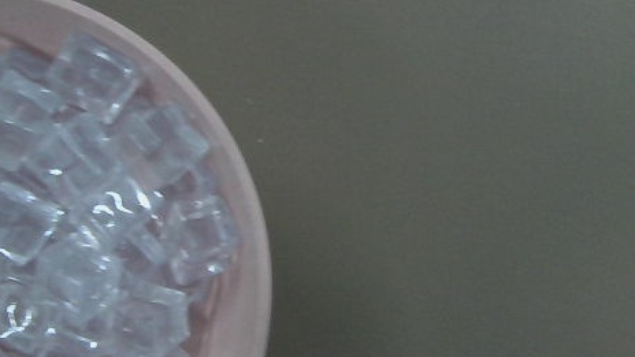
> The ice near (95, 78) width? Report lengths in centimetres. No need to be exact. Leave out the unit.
3
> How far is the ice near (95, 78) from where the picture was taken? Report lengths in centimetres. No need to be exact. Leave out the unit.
22
